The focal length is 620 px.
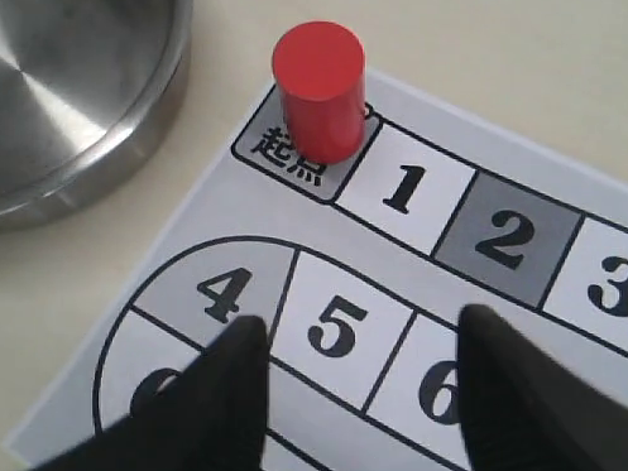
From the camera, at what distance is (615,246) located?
25.0 cm

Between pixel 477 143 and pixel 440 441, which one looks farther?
pixel 477 143

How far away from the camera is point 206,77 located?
11.35 inches

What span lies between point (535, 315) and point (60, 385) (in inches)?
7.36

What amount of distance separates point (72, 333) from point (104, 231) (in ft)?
0.142

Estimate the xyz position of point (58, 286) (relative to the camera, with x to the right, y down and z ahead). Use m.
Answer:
(-0.104, 0.021, 0.262)

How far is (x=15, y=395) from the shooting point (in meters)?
0.249

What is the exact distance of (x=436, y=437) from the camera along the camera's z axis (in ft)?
0.766

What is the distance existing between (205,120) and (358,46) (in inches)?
3.47

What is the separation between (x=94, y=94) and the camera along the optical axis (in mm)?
288

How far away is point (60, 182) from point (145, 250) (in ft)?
0.159

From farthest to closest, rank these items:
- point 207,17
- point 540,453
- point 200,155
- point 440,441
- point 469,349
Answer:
point 207,17 → point 200,155 → point 440,441 → point 469,349 → point 540,453

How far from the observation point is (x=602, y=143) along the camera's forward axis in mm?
264

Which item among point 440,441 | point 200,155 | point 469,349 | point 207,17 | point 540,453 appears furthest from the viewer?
point 207,17

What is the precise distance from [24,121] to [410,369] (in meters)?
0.201

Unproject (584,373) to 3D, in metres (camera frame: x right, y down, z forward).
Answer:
(0.103, 0.052, 0.236)

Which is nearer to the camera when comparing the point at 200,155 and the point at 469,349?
the point at 469,349

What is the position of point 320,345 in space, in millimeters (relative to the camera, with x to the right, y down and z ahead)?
(3, 43, 247)

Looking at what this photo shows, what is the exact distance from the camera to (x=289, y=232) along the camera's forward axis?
0.861ft

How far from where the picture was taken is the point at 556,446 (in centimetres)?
6.9

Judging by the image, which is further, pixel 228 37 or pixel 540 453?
pixel 228 37

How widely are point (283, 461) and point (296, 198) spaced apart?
0.104 metres

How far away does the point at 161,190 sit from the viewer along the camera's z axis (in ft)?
0.893
